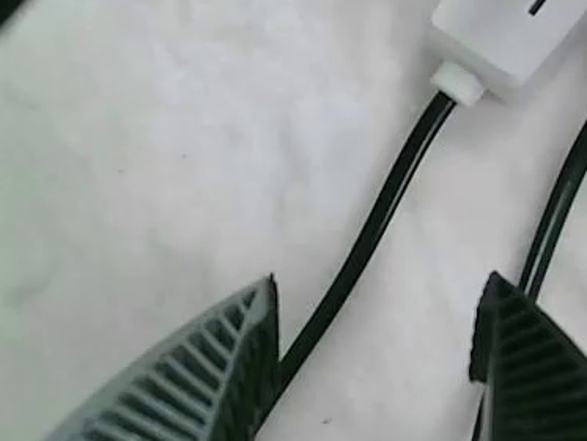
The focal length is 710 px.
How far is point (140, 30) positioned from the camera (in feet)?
0.566

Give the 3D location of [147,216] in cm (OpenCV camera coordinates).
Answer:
(-3.4, -0.1, 16.9)

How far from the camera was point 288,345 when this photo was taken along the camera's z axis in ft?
0.520

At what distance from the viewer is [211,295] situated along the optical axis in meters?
0.163

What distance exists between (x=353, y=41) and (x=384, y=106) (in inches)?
0.66

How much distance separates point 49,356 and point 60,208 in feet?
0.114

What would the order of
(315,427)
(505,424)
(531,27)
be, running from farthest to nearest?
(315,427), (531,27), (505,424)

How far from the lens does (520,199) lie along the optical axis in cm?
14.8

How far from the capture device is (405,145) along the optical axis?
0.497 feet

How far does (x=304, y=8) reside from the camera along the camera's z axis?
16.2cm

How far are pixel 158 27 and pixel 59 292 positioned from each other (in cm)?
6.8

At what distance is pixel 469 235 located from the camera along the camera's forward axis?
0.150m

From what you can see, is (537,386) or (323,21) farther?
(323,21)

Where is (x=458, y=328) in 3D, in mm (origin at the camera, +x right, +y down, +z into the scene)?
(34, 22, 150)

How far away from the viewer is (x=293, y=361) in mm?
156

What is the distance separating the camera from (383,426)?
0.499ft

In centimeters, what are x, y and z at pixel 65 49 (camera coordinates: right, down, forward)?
(-5.7, -4.3, 17.7)

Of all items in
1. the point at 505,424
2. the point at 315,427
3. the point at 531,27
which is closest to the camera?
the point at 505,424

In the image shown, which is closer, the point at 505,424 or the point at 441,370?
the point at 505,424

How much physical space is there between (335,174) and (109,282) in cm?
5.9

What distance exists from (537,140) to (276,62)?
0.198 feet

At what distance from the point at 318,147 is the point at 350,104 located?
0.012 metres

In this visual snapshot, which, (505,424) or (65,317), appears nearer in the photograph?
(505,424)
